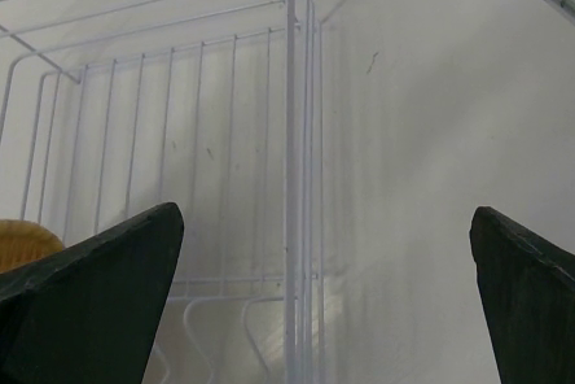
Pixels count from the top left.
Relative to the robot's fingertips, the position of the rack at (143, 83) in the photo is higher.
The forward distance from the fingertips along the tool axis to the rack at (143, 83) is 0.255 m.
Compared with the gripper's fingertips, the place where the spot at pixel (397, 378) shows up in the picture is lower.
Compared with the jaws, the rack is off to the left.
